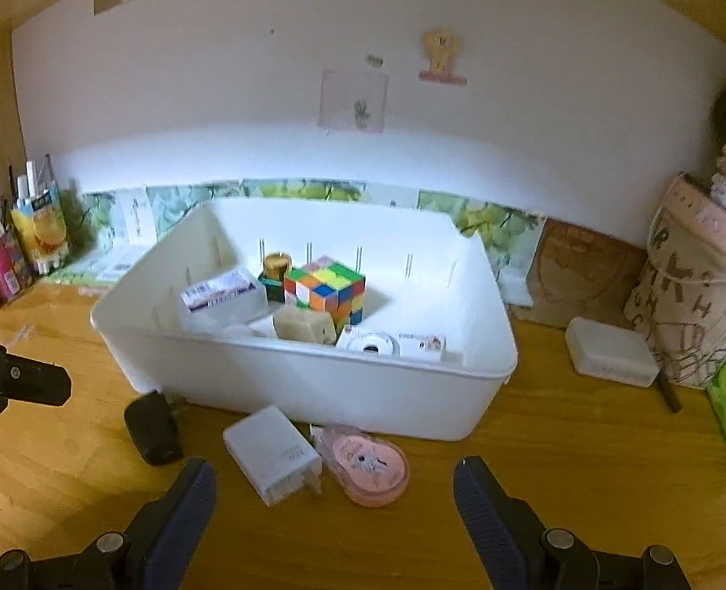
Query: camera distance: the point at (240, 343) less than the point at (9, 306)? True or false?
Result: True
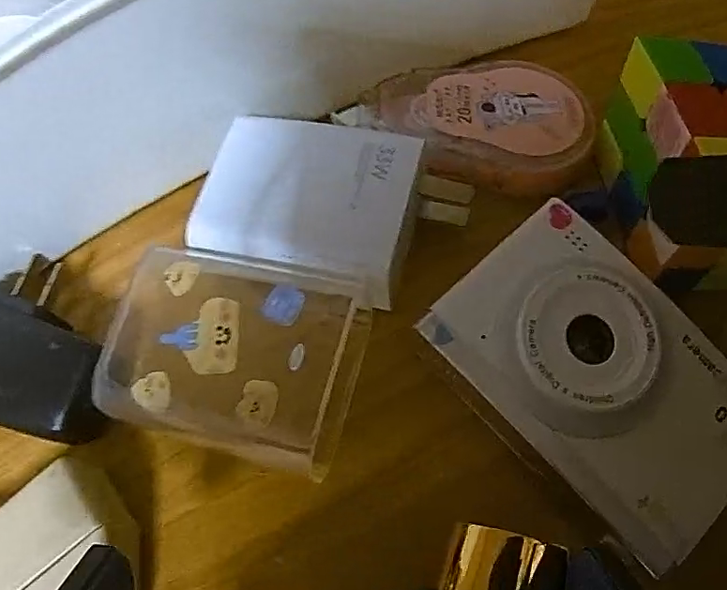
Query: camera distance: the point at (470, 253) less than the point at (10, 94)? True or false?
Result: False
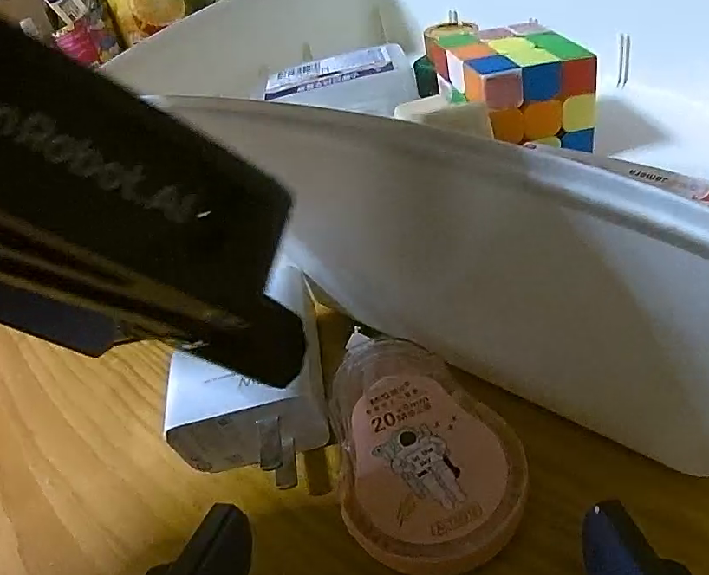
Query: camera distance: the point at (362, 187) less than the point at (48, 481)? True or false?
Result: True
